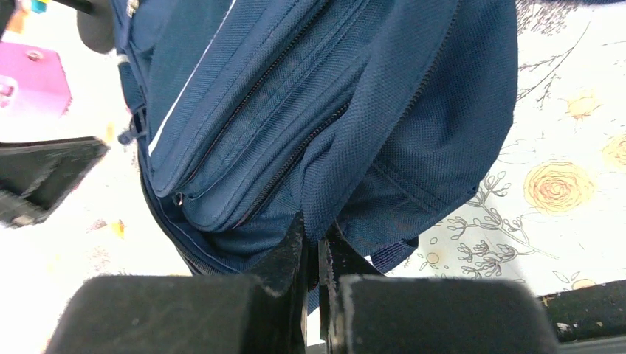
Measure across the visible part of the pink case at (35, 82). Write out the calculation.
Actual size ≈ 11.8 cm
Endpoints: (35, 47), (35, 121)
Apparent size = 121 - 47 = 74 px
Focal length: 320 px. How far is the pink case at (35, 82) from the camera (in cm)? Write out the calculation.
Distance = focal length * actual size / apparent size = 320 * 11.8 / 74 = 51.0 cm
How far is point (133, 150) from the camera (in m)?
0.437
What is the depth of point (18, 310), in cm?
66.5
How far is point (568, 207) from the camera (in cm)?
20.6
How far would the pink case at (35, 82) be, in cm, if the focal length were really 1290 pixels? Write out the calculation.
Distance = focal length * actual size / apparent size = 1290 * 11.8 / 74 = 205.7 cm
